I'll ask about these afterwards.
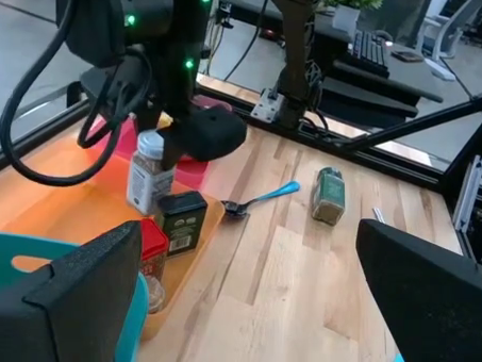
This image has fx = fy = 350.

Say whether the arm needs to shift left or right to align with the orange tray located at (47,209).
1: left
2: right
1
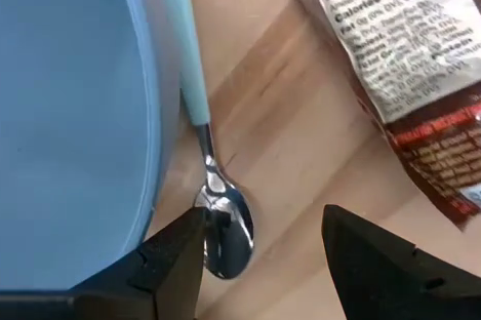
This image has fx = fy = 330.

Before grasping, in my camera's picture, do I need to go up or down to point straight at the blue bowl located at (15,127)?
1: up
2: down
1
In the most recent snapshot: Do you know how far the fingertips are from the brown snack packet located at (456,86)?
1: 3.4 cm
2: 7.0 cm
2
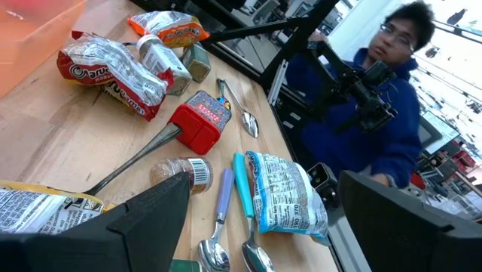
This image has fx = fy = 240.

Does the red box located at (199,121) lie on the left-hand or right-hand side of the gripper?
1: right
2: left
2
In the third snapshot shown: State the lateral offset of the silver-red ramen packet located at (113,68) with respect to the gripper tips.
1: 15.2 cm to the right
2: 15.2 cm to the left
2
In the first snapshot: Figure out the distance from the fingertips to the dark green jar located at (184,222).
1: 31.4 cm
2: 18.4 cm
1
